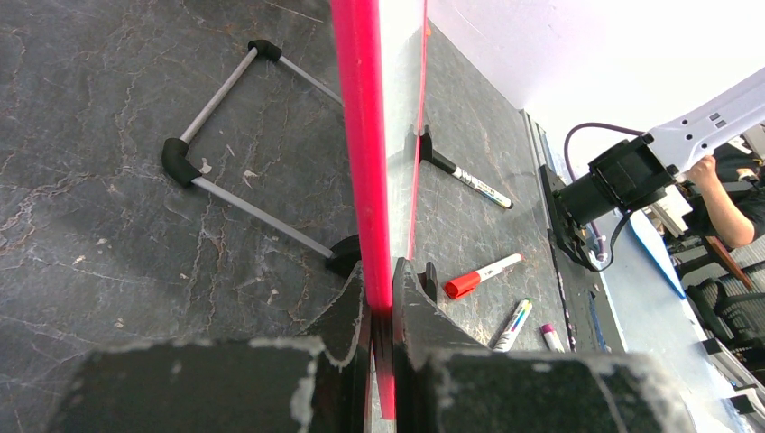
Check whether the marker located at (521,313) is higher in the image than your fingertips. Nope.
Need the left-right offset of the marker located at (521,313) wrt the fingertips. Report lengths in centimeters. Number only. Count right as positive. 11.5
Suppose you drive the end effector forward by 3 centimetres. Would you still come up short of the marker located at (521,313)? Yep.
